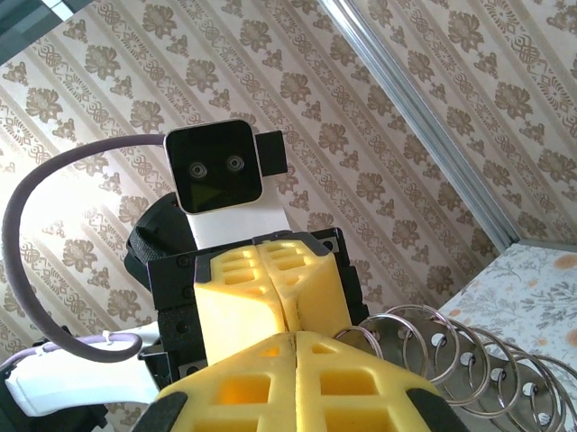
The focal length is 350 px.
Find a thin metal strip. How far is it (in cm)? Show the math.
Location: (347, 17)
Edges: (410, 126), (430, 112)
Apparent size = sqrt((430 - 410)**2 + (126 - 112)**2) = 24 px
True size ~ 5.1 cm
Depth = focal length * true size / apparent size = 350 * 5.1 / 24 = 74.4 cm
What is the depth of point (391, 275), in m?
0.798
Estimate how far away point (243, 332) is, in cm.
10.3
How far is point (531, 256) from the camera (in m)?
0.686
